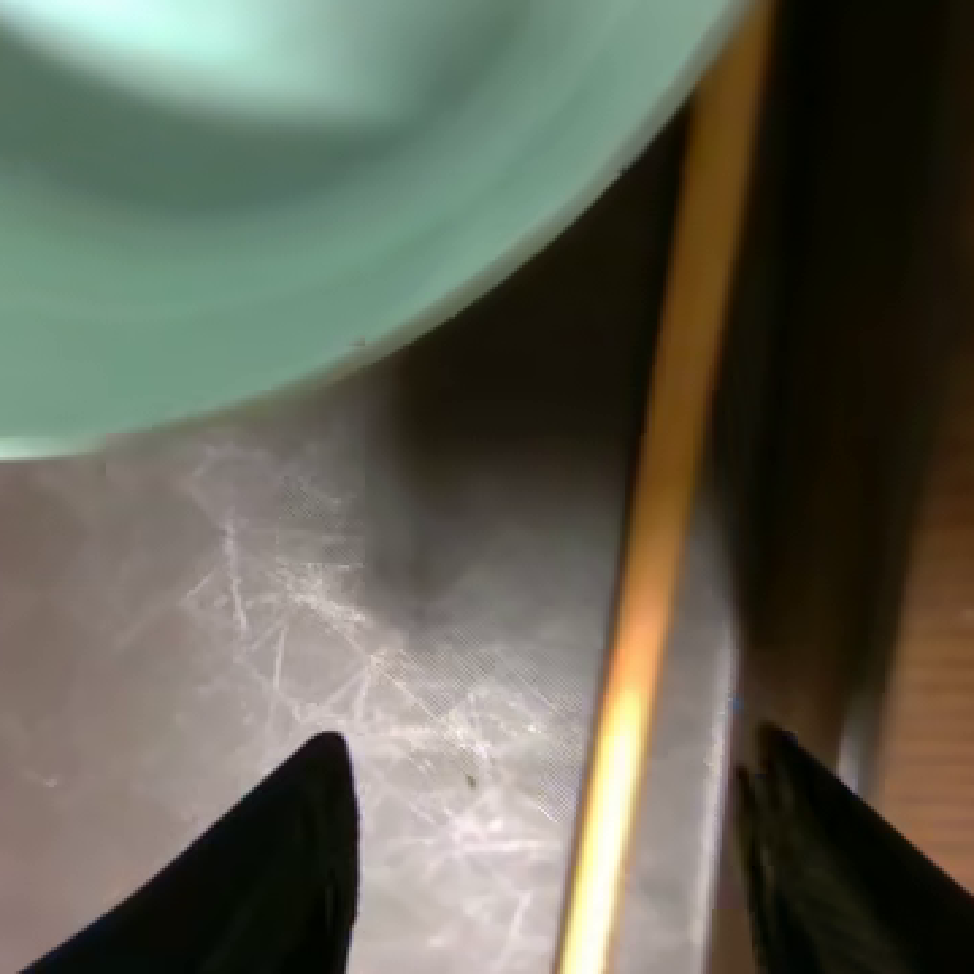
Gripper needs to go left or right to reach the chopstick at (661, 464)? Right
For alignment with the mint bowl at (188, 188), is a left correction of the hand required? Yes
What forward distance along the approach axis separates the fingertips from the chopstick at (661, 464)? 2.7 cm
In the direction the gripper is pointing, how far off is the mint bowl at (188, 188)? 3.4 cm
